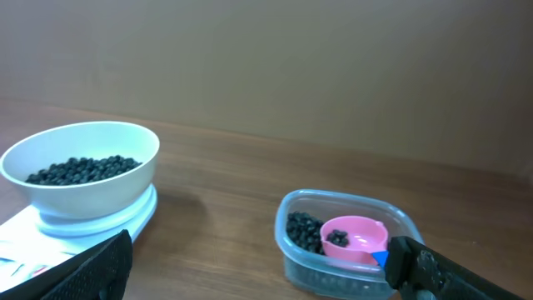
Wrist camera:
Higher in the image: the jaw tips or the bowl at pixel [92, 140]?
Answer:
The bowl at pixel [92, 140]
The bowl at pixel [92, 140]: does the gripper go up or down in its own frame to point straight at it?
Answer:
Down
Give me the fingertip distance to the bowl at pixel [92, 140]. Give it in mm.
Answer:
About 400 millimetres
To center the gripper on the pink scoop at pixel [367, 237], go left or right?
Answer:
Right
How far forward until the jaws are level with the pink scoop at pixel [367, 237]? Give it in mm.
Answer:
About 185 millimetres
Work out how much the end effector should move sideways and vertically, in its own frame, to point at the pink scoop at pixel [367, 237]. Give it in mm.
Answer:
Right 126 millimetres, then down 163 millimetres
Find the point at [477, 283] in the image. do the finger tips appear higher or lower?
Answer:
Higher
